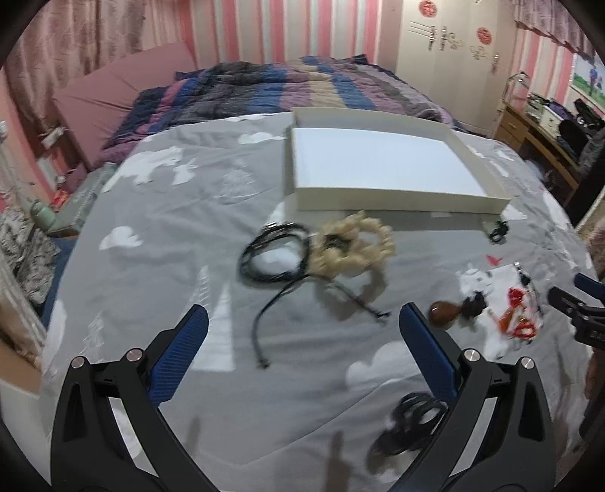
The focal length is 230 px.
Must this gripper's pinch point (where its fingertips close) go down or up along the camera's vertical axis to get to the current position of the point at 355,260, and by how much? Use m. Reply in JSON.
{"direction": "up", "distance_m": 0.019}

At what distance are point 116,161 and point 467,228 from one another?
143.6 cm

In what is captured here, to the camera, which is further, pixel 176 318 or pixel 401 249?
pixel 401 249

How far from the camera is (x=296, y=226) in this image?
0.760ft

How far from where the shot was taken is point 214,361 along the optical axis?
0.160 meters

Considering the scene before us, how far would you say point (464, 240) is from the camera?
0.237 meters

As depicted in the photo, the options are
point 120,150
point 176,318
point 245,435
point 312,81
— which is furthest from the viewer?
point 312,81

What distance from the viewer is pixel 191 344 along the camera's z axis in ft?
0.290

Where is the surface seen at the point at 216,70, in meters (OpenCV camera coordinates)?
(-0.657, -1.315, 1.354)

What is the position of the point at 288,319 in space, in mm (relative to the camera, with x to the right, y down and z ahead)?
(-11, 64, 185)

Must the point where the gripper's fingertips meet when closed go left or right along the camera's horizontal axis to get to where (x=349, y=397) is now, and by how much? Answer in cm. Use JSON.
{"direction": "right", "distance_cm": 3.6}

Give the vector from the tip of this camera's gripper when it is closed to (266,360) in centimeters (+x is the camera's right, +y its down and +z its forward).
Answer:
(-2.7, 5.7, 3.3)

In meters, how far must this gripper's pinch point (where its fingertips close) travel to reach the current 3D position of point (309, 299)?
0.067

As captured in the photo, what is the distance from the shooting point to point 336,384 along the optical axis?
152mm

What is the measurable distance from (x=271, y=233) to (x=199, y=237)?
80 mm

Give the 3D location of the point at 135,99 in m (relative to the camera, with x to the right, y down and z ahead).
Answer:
(-1.201, -1.026, 1.125)

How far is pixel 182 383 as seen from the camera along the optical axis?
0.474ft

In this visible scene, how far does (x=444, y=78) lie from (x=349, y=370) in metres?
2.784

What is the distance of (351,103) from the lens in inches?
39.66

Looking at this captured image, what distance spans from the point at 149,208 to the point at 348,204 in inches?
9.92

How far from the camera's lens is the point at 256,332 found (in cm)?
17.7

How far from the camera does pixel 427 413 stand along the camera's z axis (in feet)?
0.413

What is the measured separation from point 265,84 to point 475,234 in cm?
151.9

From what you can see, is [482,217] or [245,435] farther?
[482,217]

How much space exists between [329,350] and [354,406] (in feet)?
0.166

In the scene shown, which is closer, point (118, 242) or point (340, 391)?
point (340, 391)

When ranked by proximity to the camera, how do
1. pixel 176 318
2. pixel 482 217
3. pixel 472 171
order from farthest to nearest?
pixel 472 171
pixel 482 217
pixel 176 318
